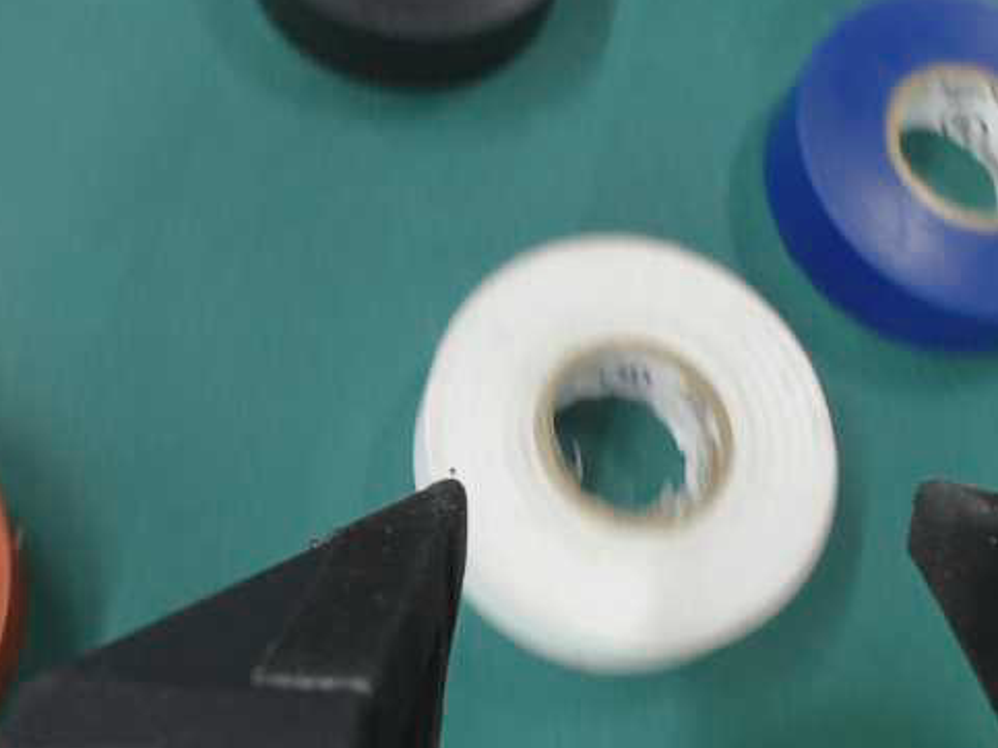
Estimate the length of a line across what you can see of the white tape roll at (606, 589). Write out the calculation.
Actual span ~ 7.9 cm
Edge pixels: (535, 251), (714, 647)
Apparent span = sqrt((714 - 535)**2 + (647 - 251)**2) = 435 px
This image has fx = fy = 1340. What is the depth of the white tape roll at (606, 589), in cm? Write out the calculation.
Distance = focal length * actual span / apparent span = 1340 * 7.9 / 435 = 24.3 cm
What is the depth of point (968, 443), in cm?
27.1
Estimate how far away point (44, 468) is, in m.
0.244
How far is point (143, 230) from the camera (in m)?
0.263
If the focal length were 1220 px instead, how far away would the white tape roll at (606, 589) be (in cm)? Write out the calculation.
Distance = focal length * actual span / apparent span = 1220 * 7.9 / 435 = 22.2 cm
